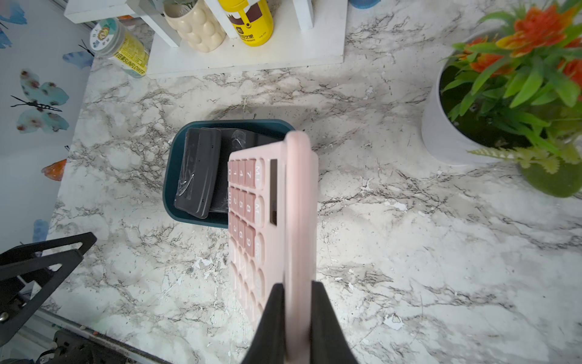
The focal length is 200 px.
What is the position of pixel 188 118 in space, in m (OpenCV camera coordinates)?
(-0.233, -0.130, 0.455)

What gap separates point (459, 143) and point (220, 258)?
15.45 inches

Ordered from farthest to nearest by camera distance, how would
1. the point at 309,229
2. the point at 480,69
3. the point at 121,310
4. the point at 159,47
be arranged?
the point at 159,47 > the point at 121,310 > the point at 480,69 > the point at 309,229

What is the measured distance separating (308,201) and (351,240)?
0.903ft

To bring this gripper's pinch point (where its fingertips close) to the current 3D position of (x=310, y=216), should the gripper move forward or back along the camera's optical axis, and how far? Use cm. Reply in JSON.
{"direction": "back", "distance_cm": 1.8}

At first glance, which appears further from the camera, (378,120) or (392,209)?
(378,120)

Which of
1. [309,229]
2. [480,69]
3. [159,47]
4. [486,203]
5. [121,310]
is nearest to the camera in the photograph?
[309,229]

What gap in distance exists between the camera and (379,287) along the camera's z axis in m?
0.30

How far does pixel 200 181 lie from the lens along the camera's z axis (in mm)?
282

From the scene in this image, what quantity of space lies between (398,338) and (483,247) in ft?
0.54

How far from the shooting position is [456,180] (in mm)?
298

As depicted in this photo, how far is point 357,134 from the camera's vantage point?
348 millimetres

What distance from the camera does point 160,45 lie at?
49.4cm

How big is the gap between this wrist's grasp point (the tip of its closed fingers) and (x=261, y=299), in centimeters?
3.4

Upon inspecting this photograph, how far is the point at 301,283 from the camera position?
0.248 feet

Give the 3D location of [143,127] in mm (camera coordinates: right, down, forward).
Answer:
(-358, -120, 487)

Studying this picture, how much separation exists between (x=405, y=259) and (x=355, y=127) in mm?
209

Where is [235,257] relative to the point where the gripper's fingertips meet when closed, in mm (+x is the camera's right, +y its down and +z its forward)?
(-51, 11, 82)

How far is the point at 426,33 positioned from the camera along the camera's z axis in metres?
0.34

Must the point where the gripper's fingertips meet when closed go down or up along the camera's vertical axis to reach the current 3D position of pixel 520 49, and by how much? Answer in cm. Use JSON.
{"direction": "up", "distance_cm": 13.4}

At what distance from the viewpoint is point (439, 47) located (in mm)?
335

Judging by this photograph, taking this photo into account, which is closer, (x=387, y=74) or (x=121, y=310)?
(x=387, y=74)

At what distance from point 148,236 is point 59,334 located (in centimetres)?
28.0

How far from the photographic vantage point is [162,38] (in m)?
0.50

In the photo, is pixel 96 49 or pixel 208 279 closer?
pixel 208 279

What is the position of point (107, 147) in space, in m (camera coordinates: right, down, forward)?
(-0.465, -0.077, 0.510)

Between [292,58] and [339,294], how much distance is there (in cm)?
39.5
